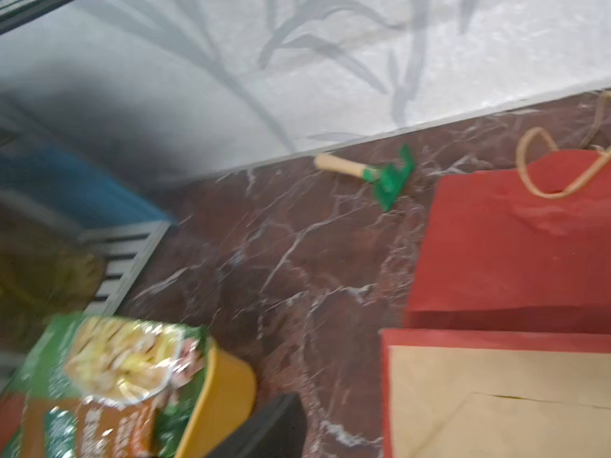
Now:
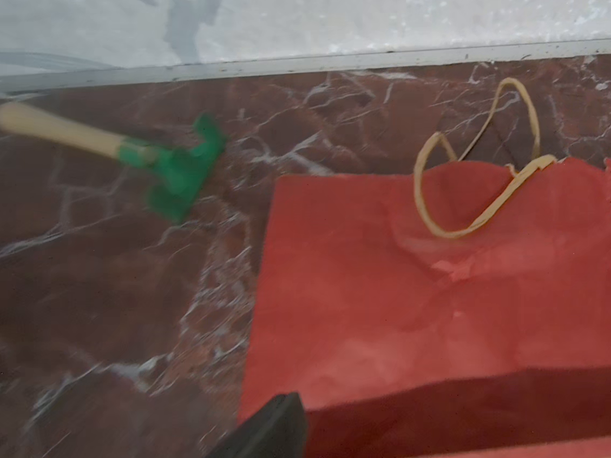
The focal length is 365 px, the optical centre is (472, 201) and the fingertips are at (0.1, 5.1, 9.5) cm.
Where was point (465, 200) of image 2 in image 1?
[562, 176]
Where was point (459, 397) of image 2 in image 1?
[554, 319]
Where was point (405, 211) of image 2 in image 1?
[519, 190]
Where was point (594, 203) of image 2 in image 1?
out of view
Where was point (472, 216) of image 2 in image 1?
[565, 185]
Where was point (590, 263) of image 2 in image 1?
out of view
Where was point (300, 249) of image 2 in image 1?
[448, 219]
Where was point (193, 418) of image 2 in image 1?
[383, 321]
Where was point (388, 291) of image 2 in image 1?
[504, 241]
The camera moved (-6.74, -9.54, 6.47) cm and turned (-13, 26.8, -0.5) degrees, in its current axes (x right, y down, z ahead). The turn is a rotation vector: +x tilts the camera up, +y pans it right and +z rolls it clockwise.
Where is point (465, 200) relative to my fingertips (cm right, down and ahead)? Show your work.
Same point in image 1: (562, 176)
Lens distortion: small
With the camera's turn undone = (562, 176) rotated by (13, -26.8, 0.5) degrees = (388, 89)
Disparity in y = 89 − 200 = -111 px
Pixels from centre = 89 − 201 = -112 px
Depth = (focal length × move down − pixels from centre × move ahead) ÷ disparity = (365 × (-9.54) − (-112) × 6.47) ÷ (-111) = (-3482.1 − (-724.64)) ÷ (-111) = -2757.46 ÷ (-111) = 24.8 cm
Right of the camera = (x − centre x) × depth ÷ focal length = (465 − 472) × 24.8 ÷ 365 = -0.5 cm
Down from the camera = (y − centre y) × depth ÷ focal length = (200 − 201) × 24.8 ÷ 365 = -0.1 cm
From the fingertips = (right, down, depth) − fingertips = (-0.5, -0.1, 24.8) − (0.1, 5.1, 9.5) = (-0.6, -5.2, 15.3) cm
Is that point where the fingertips would close? no
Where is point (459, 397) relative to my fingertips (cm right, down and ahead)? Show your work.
Same point in image 1: (554, 319)
Lens distortion: small
With the camera's turn undone = (554, 319) rotated by (13, -26.8, 0.5) degrees = (379, 231)
Disparity in y = 231 − 397 = -166 px
Pixels from centre = 231 − 201 = 30 px
Depth = (focal length × move down − pixels from centre × move ahead) ÷ disparity = (365 × (-9.54) − 30 × 6.47) ÷ (-166) = (-3482.1 − 194.1) ÷ (-166) = -3676.2 ÷ (-166) = 22.1 cm
Right of the camera ≈ -0.8 cm
Down from the camera ≈ 11.1 cm
From the fingertips = (right, down, depth) − fingertips = (-0.8, 11.1, 22.1) − (0.1, 5.1, 9.5) = (-0.9, 6.0, 12.6) cm
Is that point where the fingertips would close? no
